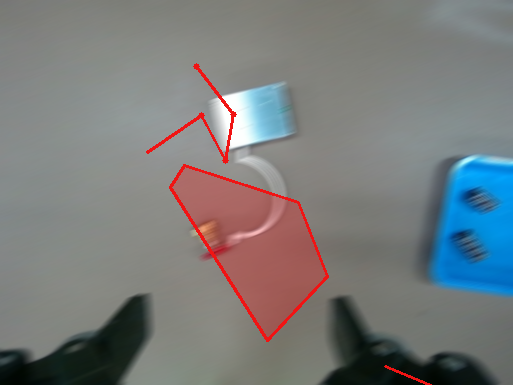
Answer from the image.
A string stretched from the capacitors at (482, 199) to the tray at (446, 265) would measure 0.153 m.
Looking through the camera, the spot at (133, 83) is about 0.624 m away.
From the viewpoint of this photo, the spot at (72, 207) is 0.663 m away.
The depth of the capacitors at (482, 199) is 0.596 m.
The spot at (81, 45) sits 0.618 m from the camera.
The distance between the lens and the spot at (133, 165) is 0.646 m.
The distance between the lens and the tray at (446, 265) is 0.644 m.
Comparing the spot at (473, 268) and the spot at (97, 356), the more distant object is the spot at (473, 268).
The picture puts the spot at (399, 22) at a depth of 0.588 m.
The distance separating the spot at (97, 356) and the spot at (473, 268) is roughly 0.744 m.
